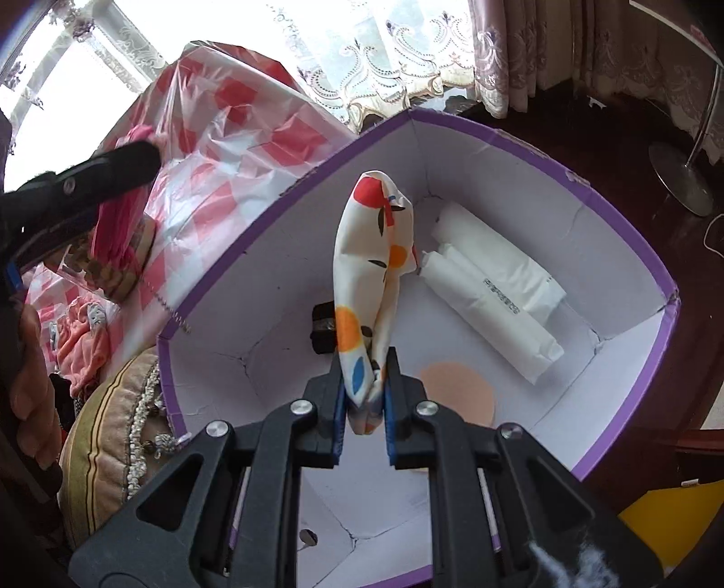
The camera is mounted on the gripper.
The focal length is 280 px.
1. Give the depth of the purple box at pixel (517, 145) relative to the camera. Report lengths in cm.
I'd say 15.1 centimetres.
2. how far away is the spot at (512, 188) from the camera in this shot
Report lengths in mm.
It's roughly 183 millimetres from the lens.
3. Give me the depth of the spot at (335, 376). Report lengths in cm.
Around 9.5 centimetres.
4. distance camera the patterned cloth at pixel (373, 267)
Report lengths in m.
The patterned cloth at pixel (373, 267) sits about 0.118 metres away.
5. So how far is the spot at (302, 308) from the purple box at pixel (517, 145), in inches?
The distance is about 9.8 inches.
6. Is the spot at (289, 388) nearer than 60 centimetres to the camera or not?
Yes.
